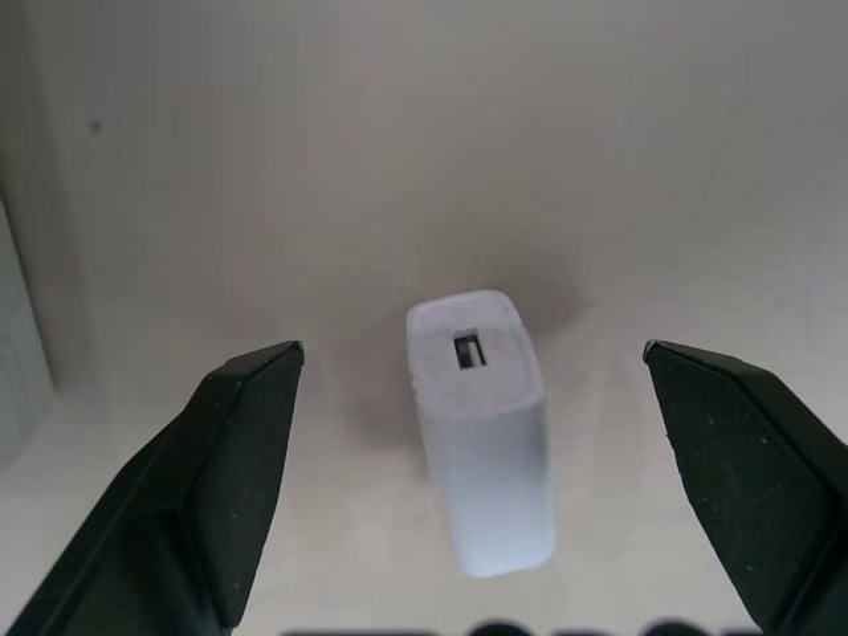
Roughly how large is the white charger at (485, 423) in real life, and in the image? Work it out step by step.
Physical size ≈ 5.6 cm
Endpoints: (461, 293), (513, 572)
Apparent size = √((513 − 461)² + (572 − 293)²) = 284 px
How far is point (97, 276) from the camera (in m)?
0.099
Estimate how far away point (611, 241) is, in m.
0.103
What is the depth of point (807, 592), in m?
0.063
